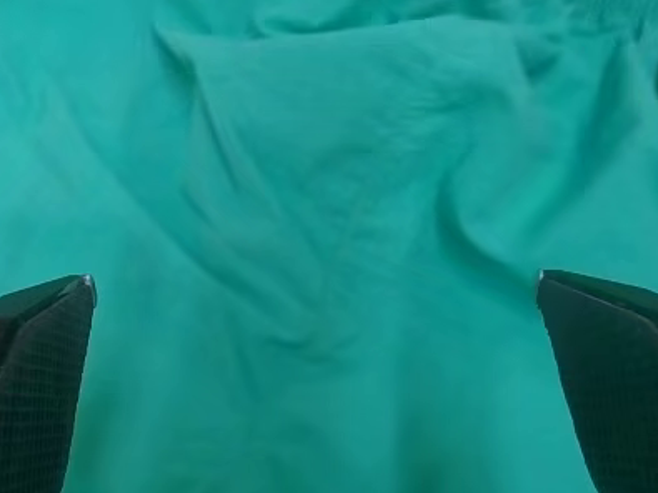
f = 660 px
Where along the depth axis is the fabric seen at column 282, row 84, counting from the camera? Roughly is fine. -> Approximately 19 centimetres.
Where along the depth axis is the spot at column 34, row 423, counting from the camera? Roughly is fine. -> Approximately 7 centimetres.
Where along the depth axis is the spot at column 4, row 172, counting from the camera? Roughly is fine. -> Approximately 19 centimetres.
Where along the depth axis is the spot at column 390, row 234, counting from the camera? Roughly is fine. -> Approximately 18 centimetres.
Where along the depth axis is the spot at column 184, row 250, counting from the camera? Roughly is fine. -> Approximately 18 centimetres.
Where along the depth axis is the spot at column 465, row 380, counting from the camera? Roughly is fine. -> Approximately 16 centimetres.
